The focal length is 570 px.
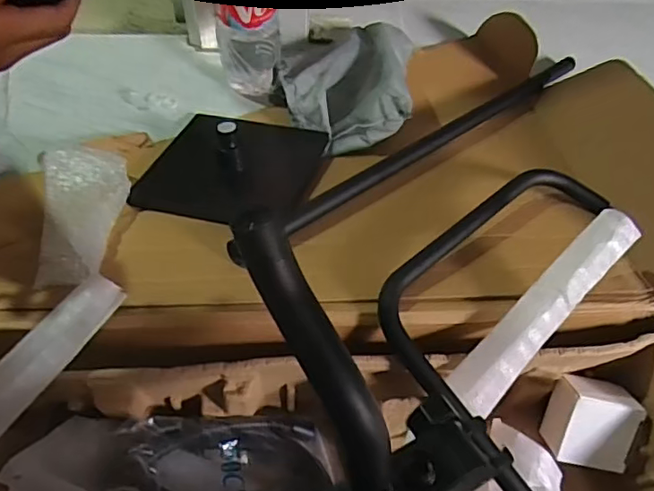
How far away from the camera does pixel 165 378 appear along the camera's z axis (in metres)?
0.51

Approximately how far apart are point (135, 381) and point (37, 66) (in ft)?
1.96

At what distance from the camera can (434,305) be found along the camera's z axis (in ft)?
1.84

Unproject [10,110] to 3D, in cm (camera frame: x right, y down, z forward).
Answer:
(-46.2, -19.7, 83.2)

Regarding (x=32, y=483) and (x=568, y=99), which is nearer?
(x=32, y=483)

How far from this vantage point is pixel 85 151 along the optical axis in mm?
714

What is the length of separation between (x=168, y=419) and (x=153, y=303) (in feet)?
0.37

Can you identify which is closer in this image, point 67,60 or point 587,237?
point 587,237

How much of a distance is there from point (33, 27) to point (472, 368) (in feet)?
1.44

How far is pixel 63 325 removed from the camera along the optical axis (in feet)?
1.62

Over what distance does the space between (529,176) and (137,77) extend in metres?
0.60

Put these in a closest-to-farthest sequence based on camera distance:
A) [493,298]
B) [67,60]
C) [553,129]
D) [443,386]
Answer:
[443,386] → [493,298] → [553,129] → [67,60]

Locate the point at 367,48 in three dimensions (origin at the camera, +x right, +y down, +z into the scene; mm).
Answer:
(61, -295, 855)

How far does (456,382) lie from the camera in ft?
1.70

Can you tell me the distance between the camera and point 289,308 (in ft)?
0.87

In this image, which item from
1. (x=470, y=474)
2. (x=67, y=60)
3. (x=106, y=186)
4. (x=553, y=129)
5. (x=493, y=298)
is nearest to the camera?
(x=470, y=474)

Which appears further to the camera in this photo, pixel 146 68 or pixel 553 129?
pixel 146 68

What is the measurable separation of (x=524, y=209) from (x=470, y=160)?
12.1 centimetres

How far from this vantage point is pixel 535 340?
52.2 centimetres

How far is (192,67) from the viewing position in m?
0.90

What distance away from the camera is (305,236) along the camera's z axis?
646 millimetres

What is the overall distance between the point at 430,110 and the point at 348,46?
0.16 metres

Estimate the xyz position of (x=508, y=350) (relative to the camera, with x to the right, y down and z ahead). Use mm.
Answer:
(165, 96, 520)
